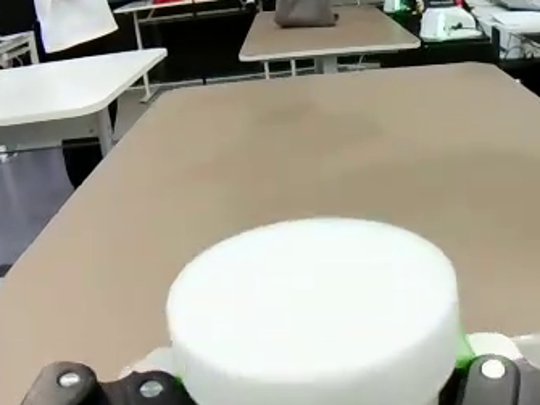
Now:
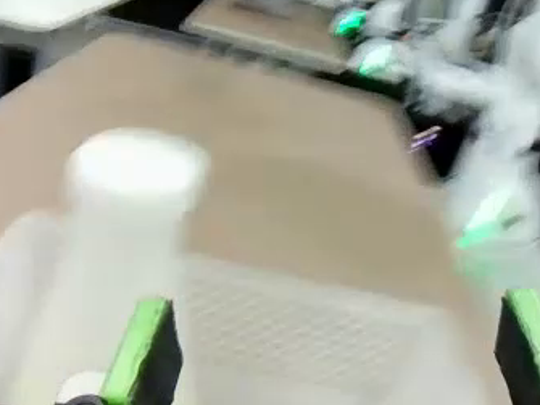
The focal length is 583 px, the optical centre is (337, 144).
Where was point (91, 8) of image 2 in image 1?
[135, 75]
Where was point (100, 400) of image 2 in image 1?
on the gripper
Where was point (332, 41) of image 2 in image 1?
[393, 25]
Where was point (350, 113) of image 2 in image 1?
[458, 85]
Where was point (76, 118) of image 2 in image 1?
[161, 195]
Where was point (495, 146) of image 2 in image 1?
out of view
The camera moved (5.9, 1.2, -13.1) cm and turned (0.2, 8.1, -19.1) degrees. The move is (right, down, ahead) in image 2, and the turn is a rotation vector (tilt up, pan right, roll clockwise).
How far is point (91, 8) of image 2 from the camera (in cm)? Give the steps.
Match in image 1: (135, 75)
Lens distortion: too large to triangulate
Estimated depth ≈ 129.9 cm
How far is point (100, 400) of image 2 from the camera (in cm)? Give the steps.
Match in image 1: it moves with the camera, so can't triangulate
Estimated depth ≈ 10.0 cm
